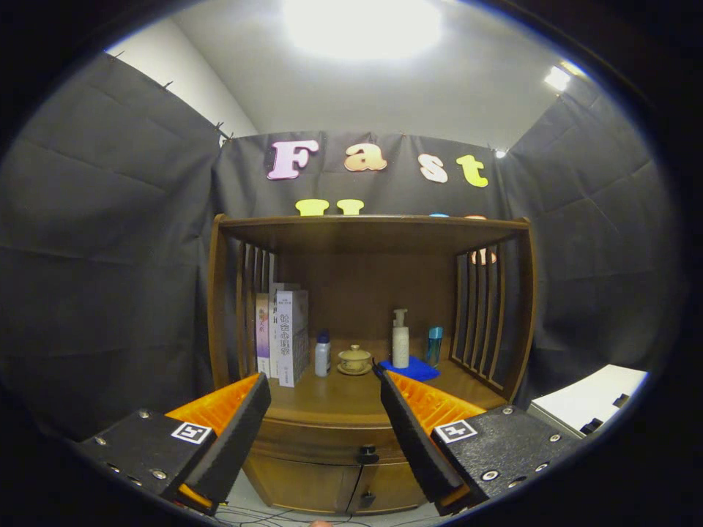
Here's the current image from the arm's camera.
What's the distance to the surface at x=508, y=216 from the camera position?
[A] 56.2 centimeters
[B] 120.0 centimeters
[B] 120.0 centimeters
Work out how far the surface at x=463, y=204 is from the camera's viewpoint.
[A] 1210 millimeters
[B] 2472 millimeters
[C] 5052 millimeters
[A] 1210 millimeters
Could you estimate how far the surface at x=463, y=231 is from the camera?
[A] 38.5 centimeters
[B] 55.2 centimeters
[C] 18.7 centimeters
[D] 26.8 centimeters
[A] 38.5 centimeters
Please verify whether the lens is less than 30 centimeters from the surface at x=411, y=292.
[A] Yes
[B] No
[B] No
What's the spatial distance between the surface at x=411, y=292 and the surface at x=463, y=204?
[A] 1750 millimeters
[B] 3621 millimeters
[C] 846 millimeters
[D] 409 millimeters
[C] 846 millimeters
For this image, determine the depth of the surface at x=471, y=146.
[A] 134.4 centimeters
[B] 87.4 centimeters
[A] 134.4 centimeters
